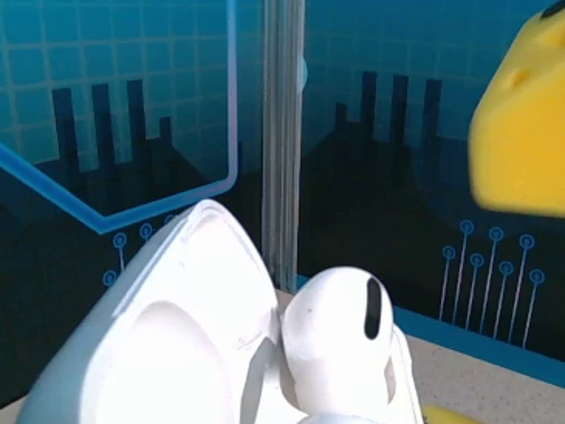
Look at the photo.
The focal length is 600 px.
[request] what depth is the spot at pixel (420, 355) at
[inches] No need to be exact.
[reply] About 27 inches.
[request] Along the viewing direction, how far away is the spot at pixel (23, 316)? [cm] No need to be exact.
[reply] It's 60 centimetres away.
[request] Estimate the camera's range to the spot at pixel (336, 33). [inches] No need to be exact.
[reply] I'd estimate 30 inches.
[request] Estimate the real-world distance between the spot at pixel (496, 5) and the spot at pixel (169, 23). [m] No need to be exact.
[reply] approx 0.35 metres
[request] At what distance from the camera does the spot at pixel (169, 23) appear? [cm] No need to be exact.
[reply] 67 centimetres.
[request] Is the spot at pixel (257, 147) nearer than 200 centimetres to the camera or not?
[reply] yes
